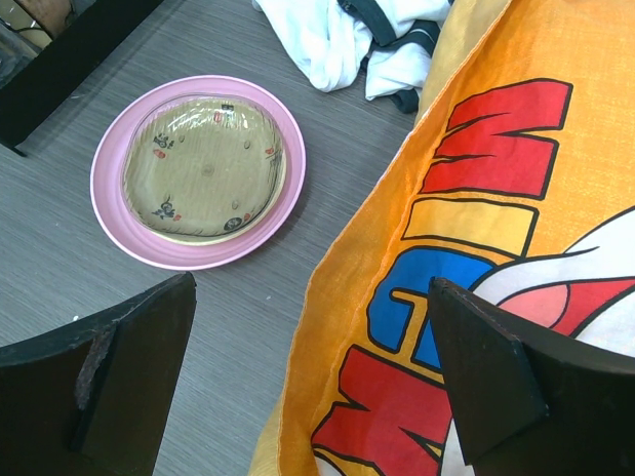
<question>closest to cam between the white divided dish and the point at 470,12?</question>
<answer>There isn't a white divided dish in this view.</answer>
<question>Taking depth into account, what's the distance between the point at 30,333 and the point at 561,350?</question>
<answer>approx. 41.1 cm</answer>
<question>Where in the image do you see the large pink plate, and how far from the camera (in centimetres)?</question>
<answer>119,238, 34.6 cm</answer>
